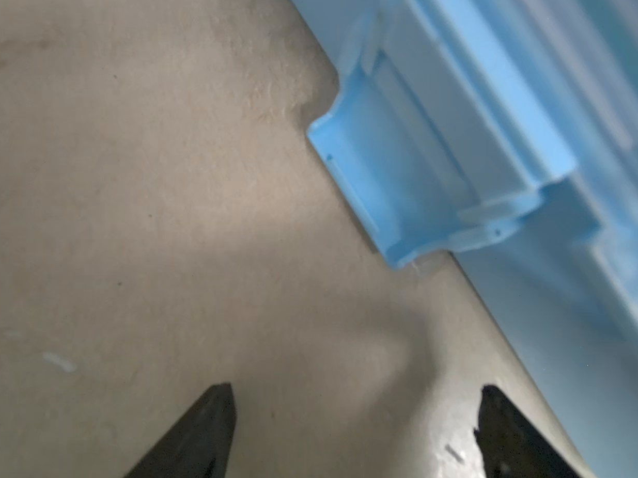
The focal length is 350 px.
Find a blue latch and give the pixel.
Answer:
(440,150)

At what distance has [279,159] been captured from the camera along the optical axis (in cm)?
11.3

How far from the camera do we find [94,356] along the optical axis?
0.109 m

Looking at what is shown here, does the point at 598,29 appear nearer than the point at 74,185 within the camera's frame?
Yes

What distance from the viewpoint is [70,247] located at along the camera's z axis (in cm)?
11.0

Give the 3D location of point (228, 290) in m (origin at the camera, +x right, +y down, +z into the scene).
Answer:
(-0.027, 0.014, 0.111)

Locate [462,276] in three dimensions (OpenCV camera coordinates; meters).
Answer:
(0.049, 0.012, 0.114)

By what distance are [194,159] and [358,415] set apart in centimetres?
9.0

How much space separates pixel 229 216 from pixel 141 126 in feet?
0.124

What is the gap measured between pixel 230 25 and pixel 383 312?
0.102 m

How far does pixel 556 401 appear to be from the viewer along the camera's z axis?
0.101 metres

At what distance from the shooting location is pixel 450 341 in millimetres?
113

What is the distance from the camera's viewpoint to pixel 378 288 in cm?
11.3

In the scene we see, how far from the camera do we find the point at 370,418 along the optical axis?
0.111 m

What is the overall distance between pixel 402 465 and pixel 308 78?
12.0 centimetres

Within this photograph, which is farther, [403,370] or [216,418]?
[403,370]

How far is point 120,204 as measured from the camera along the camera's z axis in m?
0.111

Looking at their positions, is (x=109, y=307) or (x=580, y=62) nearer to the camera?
(x=580, y=62)
